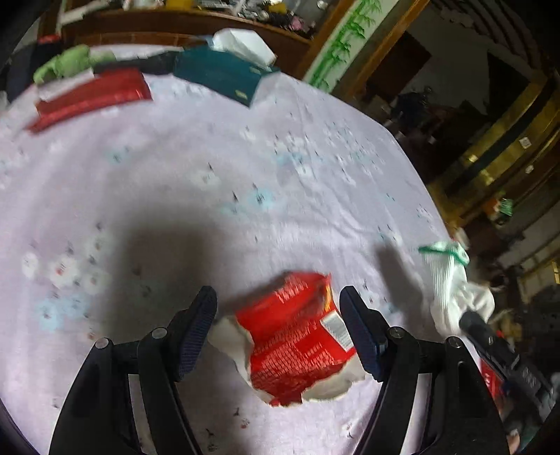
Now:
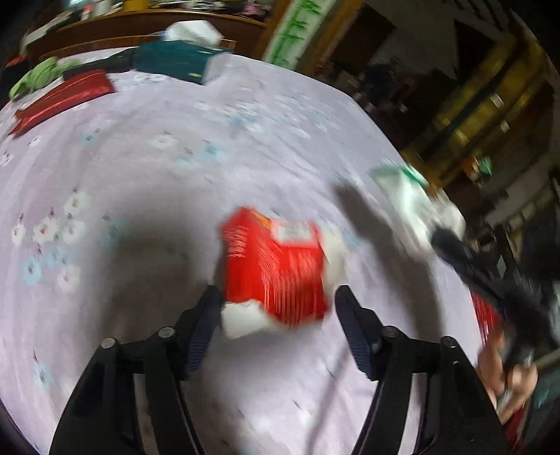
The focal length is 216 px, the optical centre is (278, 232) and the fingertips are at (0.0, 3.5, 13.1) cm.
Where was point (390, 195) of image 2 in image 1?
[434, 273]
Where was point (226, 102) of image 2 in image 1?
[275, 134]
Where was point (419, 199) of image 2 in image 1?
[459, 282]
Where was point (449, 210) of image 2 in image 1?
[485, 297]
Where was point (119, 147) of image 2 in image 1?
[154, 179]
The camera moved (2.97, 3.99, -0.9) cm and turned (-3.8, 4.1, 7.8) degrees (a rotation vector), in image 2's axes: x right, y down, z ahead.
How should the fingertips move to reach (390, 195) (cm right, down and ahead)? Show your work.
Match in image 1: (434, 273)
Lens distortion: too large to triangulate
Estimated depth ≈ 16.3 cm
Right of the camera ≈ 9.5 cm
Down from the camera ≈ -3.2 cm
From the fingertips = (right, down, depth) - fingertips = (9.5, -3.2, 16.3) - (0.0, 3.5, 13.1) = (9.5, -6.7, 3.2) cm
Between the fingers? no
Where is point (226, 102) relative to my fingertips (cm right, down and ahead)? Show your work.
Match in image 1: (275, 134)
Lens distortion: too large to triangulate
Estimated depth ≈ 24.7 cm
Right of the camera ≈ -7.0 cm
Down from the camera ≈ -17.6 cm
From the fingertips = (right, down, depth) - fingertips = (-7.0, -17.6, 24.7) - (0.0, 3.5, 13.1) = (-7.0, -21.1, 11.6) cm
Between the fingers? no
